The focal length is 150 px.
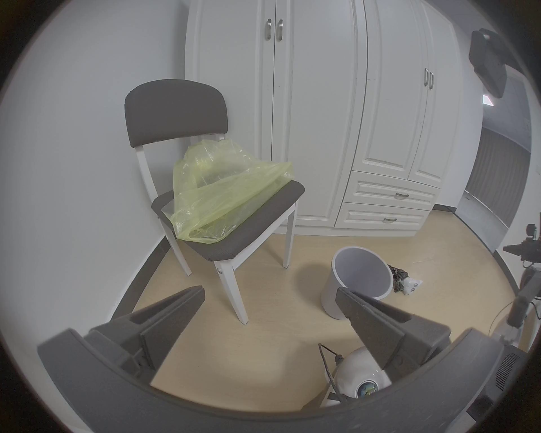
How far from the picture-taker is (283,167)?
1.484ft

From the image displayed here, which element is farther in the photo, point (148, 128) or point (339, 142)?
point (339, 142)

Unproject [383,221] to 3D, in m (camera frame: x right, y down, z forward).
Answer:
(0.742, 0.026, 0.815)

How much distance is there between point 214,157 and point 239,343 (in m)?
0.624

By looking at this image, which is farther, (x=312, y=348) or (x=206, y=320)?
(x=206, y=320)

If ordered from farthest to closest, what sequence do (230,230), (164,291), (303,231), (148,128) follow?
(303,231), (164,291), (148,128), (230,230)

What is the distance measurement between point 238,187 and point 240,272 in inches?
19.92

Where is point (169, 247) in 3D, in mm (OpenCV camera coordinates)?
(-615, 187, 768)

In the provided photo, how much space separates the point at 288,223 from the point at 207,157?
1.207 feet

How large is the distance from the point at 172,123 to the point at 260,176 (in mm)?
337

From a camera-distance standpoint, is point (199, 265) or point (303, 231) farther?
point (303, 231)

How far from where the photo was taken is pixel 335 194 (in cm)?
73.7

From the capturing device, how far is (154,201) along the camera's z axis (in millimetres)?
386

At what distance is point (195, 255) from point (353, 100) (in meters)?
1.104

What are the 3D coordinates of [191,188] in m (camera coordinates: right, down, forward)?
(-0.167, -0.061, 0.284)

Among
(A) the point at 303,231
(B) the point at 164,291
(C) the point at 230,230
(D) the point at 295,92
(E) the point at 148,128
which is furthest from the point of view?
(A) the point at 303,231

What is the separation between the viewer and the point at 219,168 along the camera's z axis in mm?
367

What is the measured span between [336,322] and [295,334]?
0.578 ft

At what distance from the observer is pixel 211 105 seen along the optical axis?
1.465 feet

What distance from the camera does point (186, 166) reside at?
294mm

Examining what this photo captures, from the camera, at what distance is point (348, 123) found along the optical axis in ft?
1.736

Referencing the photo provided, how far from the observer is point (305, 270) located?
704mm

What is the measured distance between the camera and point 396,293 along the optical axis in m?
0.547
